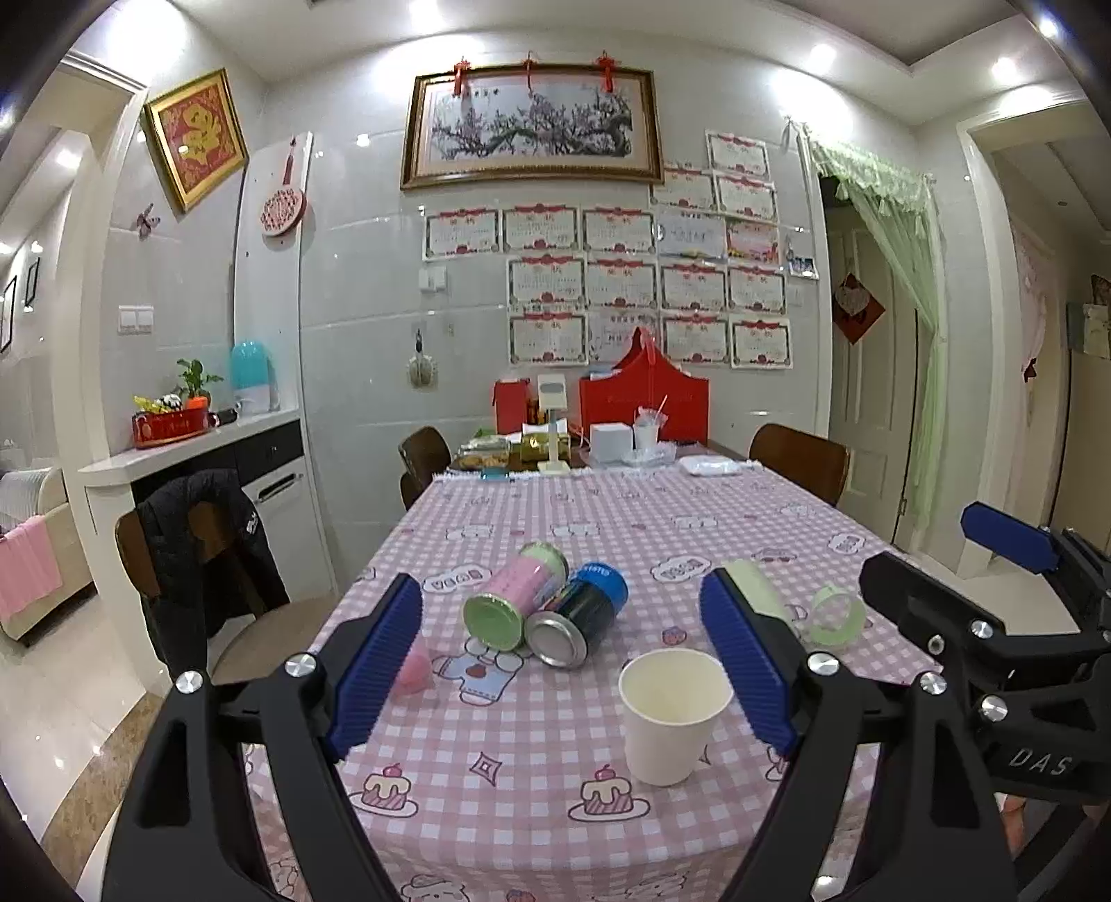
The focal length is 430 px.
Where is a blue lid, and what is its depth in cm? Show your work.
Pixel: (599, 574)
Edges: (584, 564), (626, 600)
Size in the image = sqrt((626 - 584)^2 + (600 - 564)^2) = 55 px
Actual size: about 5.7 cm
Distance from the camera = focal length * actual size / size in the image = 430 * 5.7 / 55 = 44.6 cm
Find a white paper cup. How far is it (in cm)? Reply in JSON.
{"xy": [673, 690], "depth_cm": 26.8}
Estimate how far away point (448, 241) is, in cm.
133.7
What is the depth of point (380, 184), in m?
1.257
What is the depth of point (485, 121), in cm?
120.6
